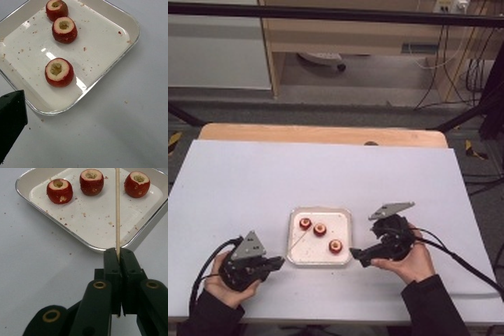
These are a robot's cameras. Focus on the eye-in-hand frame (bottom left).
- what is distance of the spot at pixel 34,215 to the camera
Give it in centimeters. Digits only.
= 17.9
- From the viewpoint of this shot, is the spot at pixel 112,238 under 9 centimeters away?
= no
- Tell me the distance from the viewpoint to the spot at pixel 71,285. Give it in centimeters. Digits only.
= 13.6
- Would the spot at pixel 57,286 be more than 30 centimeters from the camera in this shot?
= no
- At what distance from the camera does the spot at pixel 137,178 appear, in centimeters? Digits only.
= 17.9
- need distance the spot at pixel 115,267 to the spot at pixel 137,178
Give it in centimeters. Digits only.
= 15.1
